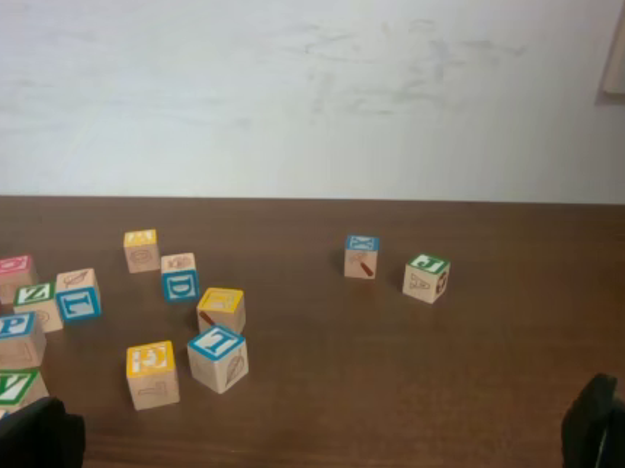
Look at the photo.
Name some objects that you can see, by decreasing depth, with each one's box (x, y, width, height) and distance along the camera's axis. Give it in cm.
- wooden alphabet block: [124, 230, 36, 43], 46.8 cm
- wooden alphabet block: [344, 235, 35, 44], 45.9 cm
- wooden alphabet block: [403, 254, 48, 50], 42.3 cm
- wooden alphabet block: [161, 253, 40, 49], 42.2 cm
- wooden alphabet block: [13, 282, 51, 51], 38.1 cm
- wooden alphabet block: [198, 288, 48, 46], 37.3 cm
- wooden alphabet block: [188, 326, 61, 68], 32.0 cm
- wooden alphabet block: [126, 342, 54, 68], 31.1 cm

